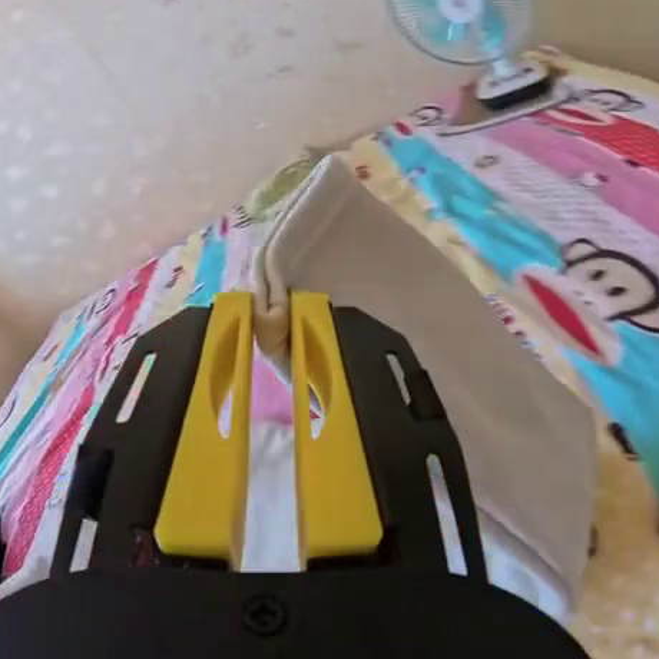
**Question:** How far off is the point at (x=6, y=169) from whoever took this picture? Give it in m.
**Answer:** Approx. 1.059 meters

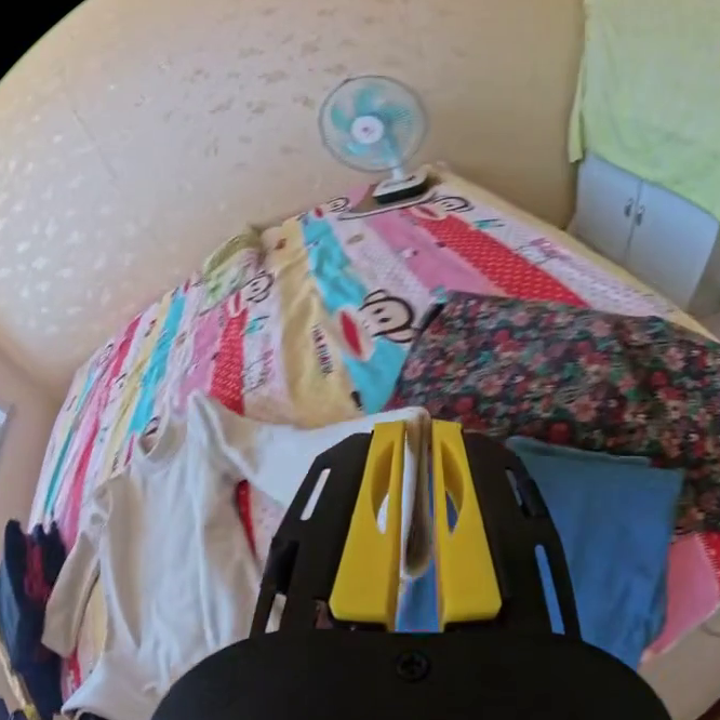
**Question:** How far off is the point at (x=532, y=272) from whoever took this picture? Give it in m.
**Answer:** Approx. 0.506 meters

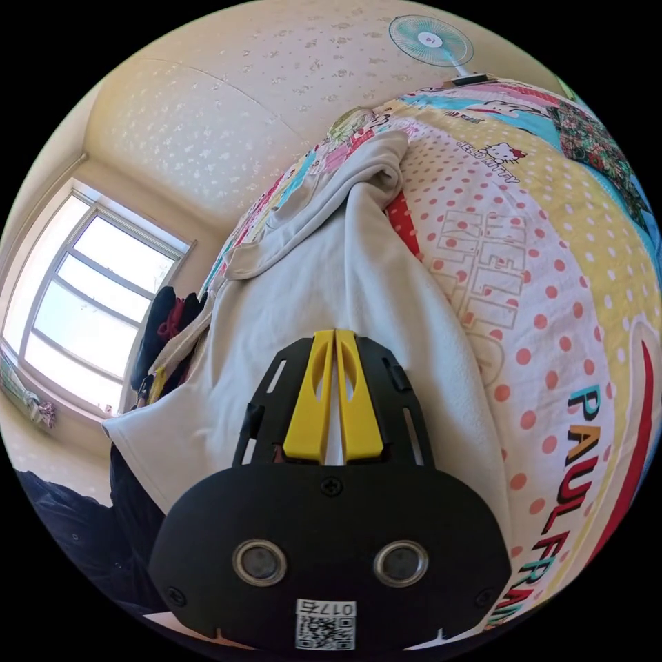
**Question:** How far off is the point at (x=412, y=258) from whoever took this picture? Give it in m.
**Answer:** Approx. 0.119 meters

